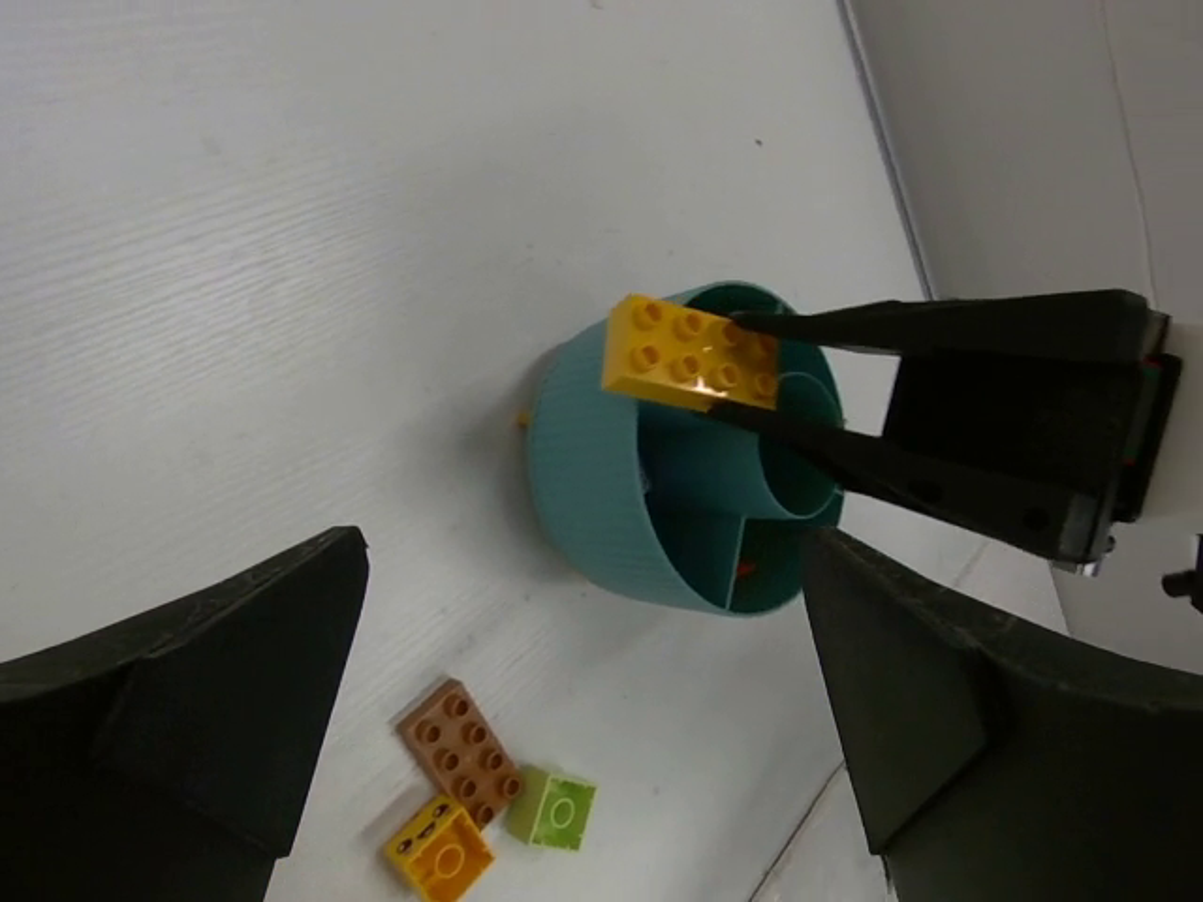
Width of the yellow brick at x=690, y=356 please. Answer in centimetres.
Around 3.4 centimetres across.
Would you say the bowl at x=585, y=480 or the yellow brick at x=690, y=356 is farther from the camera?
The bowl, by depth.
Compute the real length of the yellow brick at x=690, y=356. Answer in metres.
around 0.065 metres
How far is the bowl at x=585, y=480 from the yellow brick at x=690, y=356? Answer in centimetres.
Estimated: 7.6 centimetres.
